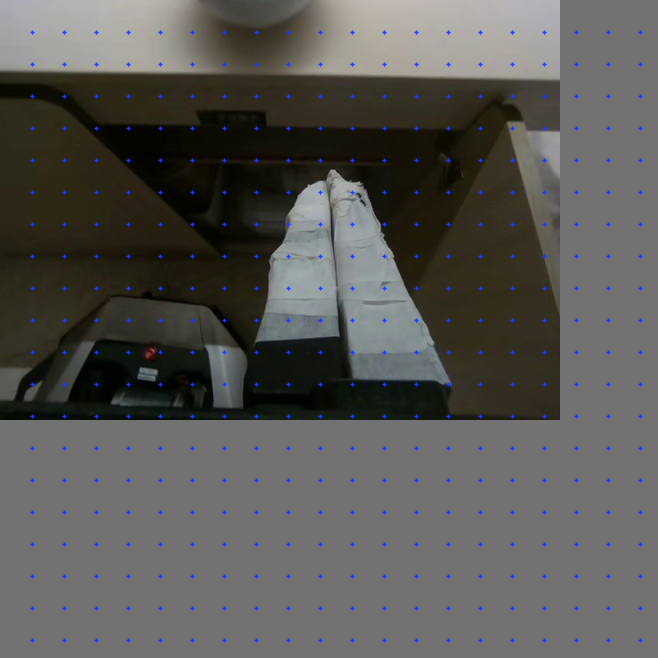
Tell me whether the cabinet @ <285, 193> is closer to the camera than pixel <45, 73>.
nope
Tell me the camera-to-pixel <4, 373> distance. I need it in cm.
124.4
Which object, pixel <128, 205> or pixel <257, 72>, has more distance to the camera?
pixel <128, 205>
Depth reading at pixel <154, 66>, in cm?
30.1
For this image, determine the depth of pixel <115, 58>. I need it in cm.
30.3
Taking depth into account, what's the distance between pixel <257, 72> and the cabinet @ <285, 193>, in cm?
75.0
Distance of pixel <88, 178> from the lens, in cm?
54.6
